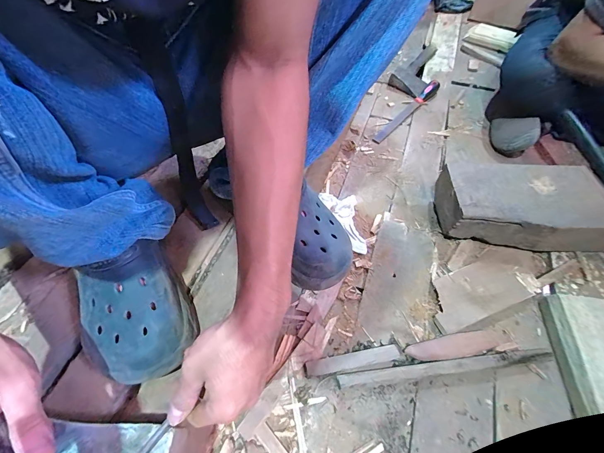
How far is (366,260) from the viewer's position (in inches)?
22.36

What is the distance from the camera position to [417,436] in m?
0.424

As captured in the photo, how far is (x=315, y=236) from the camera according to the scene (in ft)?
1.328

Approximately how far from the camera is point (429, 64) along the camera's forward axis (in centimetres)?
98.2

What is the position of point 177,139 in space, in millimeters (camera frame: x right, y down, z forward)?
(-149, -104, 371)

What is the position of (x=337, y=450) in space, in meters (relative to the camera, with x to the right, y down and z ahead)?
(0.047, 0.300, 0.416)

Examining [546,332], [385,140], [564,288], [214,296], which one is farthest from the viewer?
[385,140]

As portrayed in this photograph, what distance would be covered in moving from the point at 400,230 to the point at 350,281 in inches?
5.70

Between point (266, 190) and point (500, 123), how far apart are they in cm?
74.7

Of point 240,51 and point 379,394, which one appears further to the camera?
point 379,394

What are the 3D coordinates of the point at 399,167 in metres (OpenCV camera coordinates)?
(0.220, -0.133, 0.706)

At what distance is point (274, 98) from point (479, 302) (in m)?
0.463

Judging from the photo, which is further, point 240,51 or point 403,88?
point 403,88

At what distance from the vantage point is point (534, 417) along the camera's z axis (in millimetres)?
435

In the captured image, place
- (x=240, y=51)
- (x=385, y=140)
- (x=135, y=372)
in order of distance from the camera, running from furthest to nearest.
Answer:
(x=385, y=140)
(x=135, y=372)
(x=240, y=51)

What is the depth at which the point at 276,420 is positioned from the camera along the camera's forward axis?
1.434ft

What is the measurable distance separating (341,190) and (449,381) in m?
0.399

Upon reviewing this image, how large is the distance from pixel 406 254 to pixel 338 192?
195mm

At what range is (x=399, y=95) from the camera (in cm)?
88.0

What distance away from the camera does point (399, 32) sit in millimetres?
282

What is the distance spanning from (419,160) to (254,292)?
1.941ft

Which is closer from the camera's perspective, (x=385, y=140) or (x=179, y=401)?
(x=179, y=401)

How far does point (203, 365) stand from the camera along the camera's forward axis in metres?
0.253
